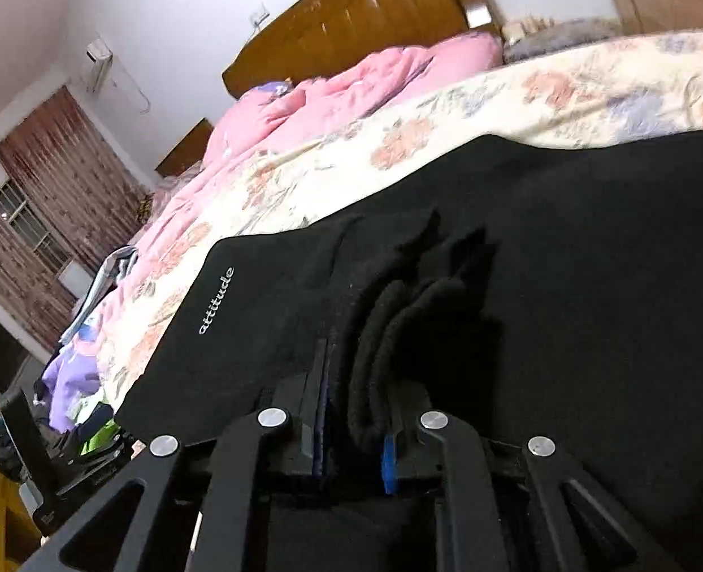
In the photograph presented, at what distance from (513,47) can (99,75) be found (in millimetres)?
3922

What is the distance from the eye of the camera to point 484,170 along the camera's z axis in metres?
0.209

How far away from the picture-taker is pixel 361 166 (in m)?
0.402

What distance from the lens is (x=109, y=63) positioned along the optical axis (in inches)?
92.90

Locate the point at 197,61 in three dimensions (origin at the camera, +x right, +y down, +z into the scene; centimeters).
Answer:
(-120.1, -171.8, 209.9)

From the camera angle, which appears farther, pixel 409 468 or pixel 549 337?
pixel 549 337

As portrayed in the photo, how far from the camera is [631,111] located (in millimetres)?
184

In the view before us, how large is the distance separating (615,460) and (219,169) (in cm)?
146.0

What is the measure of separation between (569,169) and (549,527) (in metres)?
0.188

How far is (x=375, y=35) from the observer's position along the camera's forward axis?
138.9 centimetres

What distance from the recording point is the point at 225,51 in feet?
6.409

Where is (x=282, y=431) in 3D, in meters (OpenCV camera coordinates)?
(-0.016, 0.035, 0.076)

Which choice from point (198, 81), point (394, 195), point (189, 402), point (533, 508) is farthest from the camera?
point (198, 81)

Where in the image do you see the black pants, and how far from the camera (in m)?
(603, 287), 0.121 m

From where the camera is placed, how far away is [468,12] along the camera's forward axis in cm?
114.7

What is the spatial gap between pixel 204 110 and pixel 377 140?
9.090 ft

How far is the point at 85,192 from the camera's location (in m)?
3.191

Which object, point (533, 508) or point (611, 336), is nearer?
point (533, 508)
